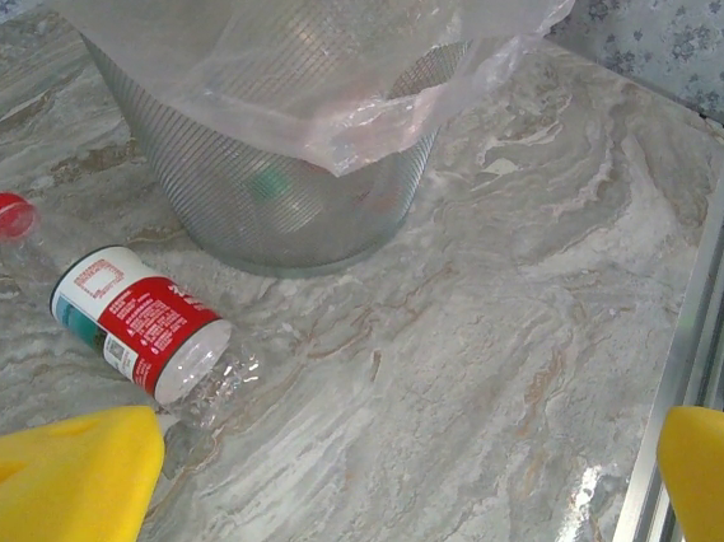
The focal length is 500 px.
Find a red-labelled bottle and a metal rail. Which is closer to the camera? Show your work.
Red-labelled bottle: at (135, 317), depth ≈ 29.5 cm
Metal rail: at (714, 361), depth ≈ 41.3 cm
Compare the depths: 29.5 < 41.3
Closer to the camera: red-labelled bottle
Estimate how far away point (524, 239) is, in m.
0.448
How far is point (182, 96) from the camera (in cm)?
20.9
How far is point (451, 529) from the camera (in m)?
0.317
